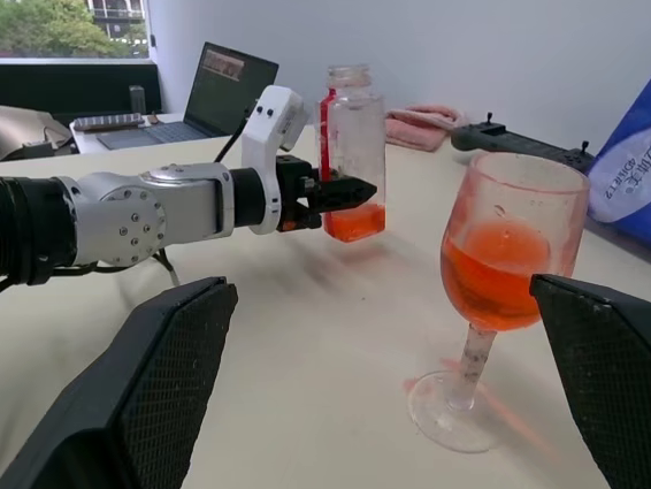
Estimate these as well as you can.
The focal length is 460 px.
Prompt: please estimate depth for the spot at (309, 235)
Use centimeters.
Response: 49.5 centimeters

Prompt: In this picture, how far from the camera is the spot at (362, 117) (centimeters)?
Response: 39.3 centimeters

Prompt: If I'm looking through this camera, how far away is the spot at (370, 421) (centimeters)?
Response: 28.9 centimeters

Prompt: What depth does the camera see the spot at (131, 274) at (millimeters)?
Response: 414 millimeters

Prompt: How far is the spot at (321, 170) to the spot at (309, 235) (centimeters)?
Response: 10.0 centimeters

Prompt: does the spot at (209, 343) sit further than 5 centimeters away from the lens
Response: Yes

